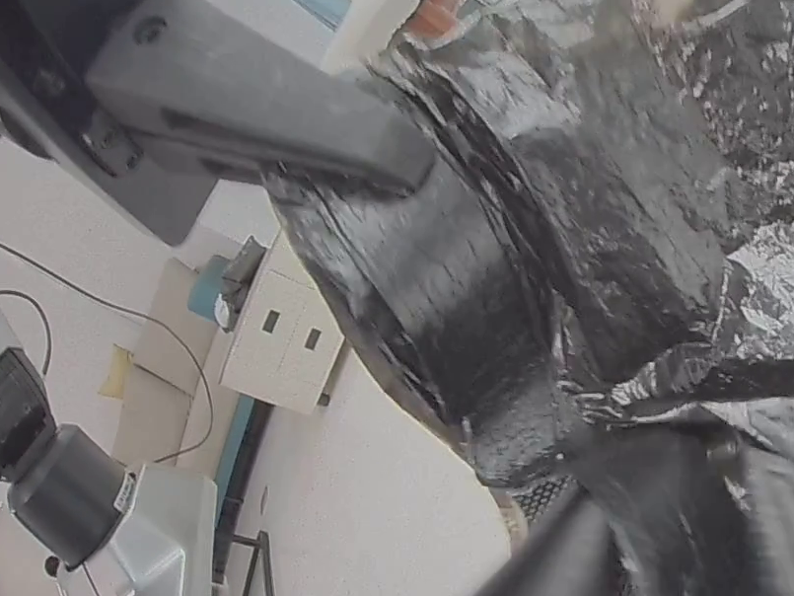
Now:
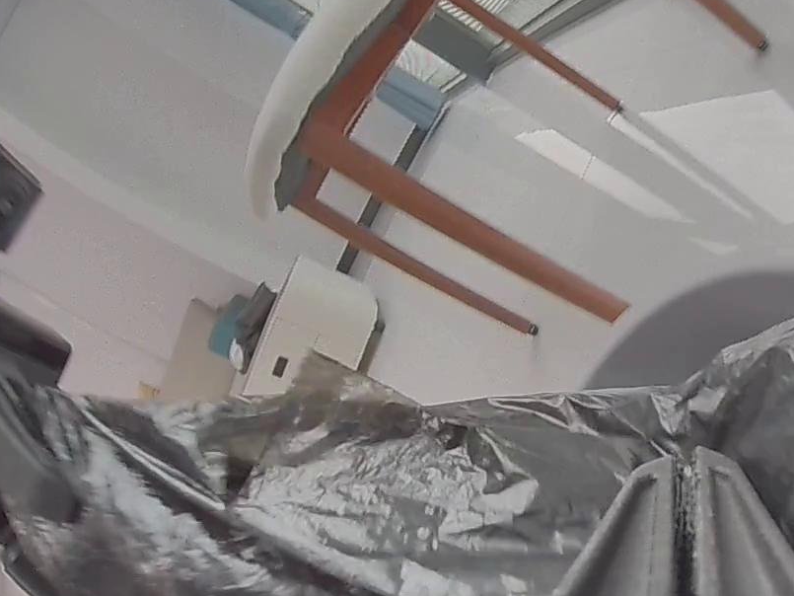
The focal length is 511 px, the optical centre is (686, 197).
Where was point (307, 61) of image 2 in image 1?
out of view
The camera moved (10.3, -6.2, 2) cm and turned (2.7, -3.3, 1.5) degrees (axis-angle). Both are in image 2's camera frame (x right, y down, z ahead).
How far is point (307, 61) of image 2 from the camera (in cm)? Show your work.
Match in image 1: out of view, so can't triangulate
Depth by eye: about 29.8 cm
